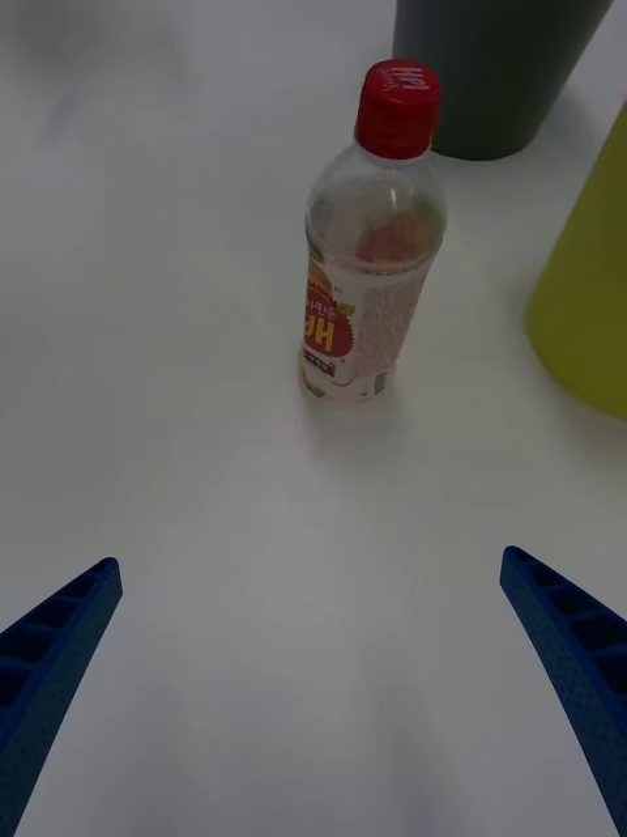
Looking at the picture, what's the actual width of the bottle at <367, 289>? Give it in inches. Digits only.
2.5
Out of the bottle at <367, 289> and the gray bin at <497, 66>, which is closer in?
bottle
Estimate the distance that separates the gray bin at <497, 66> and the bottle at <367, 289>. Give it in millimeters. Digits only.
308
